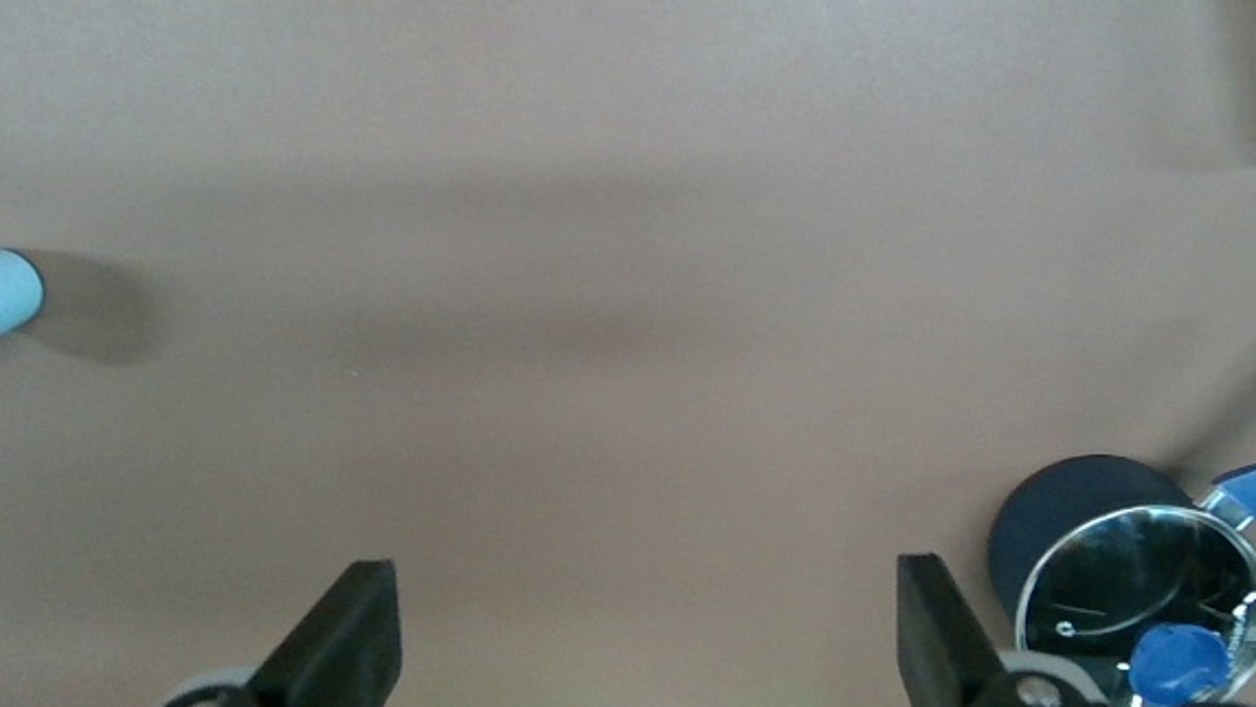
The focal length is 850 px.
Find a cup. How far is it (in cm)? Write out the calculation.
Pixel: (23, 288)
Edges: (21, 257), (21, 326)
Size in pixels = 326 - 257 = 69 px
Actual size ≈ 4.9 cm
Depth = focal length * actual size / size in pixels = 850 * 4.9 / 69 = 60.4 cm
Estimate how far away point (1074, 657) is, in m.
0.575
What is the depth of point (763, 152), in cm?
59.2
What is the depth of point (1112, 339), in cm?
61.4
